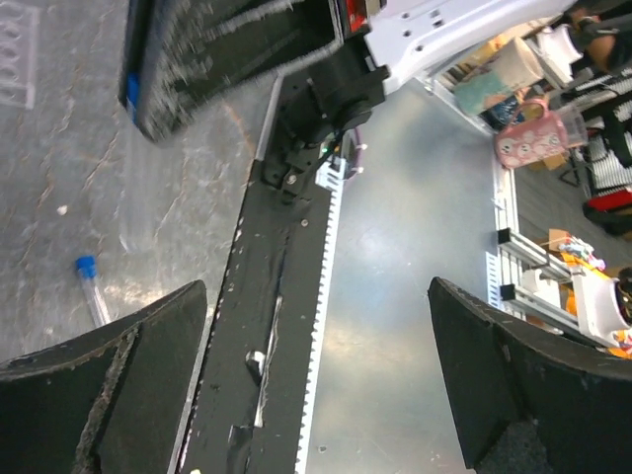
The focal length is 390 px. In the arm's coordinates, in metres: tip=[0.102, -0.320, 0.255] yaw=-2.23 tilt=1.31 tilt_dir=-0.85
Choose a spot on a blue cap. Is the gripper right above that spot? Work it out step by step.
Blue cap: pixel (84, 264)
Where the gripper would land: (160, 343)
Gap right in the image ≈ -0.070 m
Gap up in the image ≈ 0.058 m
Image right, in the arm's axes = (cos(yaw), sin(yaw)) = (cos(-2.23), sin(-2.23)) = (-0.612, -0.790)
Image up, in the arm's axes = (-sin(yaw), cos(yaw)) = (0.790, -0.612)
Move = gap right × image right + gap up × image up = -0.070 × (-0.612, -0.790) + 0.058 × (0.790, -0.612) = (0.089, 0.020) m
Target = tip + move = (0.102, -0.320) + (0.089, 0.020) = (0.191, -0.300) m
Distance to move = √(0.089² + 0.020²) = 0.091 m
Lined up (within 0.02 m)? 0.091 ≥ 0.02, so no
